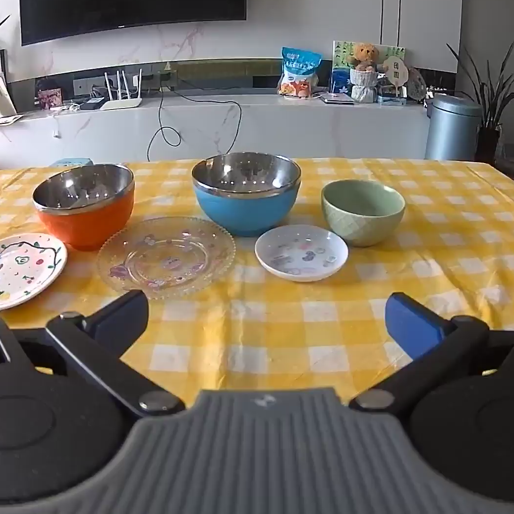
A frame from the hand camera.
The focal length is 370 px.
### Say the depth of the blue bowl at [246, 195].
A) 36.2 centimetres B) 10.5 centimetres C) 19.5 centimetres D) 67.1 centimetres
A

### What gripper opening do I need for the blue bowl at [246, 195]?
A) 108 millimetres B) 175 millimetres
A

